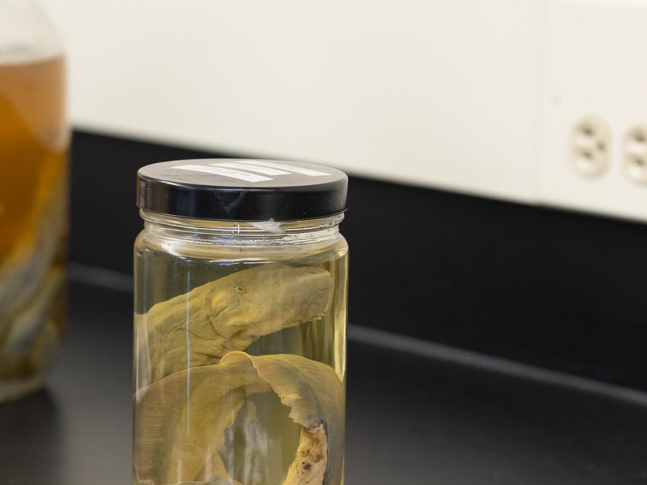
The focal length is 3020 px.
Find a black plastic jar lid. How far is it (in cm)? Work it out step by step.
Location: (242, 189)
Edge pixels: (138, 188), (344, 191)
Size in the image = √((344 − 138)² + (191 − 188)²) = 206 px
True size ≈ 8.8 cm
Distance from the camera = focal length × true size ÷ size in the image = 3020 × 8.8 ÷ 206 = 129.0 cm
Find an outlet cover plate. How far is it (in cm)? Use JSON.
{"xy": [630, 94], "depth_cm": 159.2}
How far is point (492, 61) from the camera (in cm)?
167.1
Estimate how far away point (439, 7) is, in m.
1.699
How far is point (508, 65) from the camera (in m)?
1.662
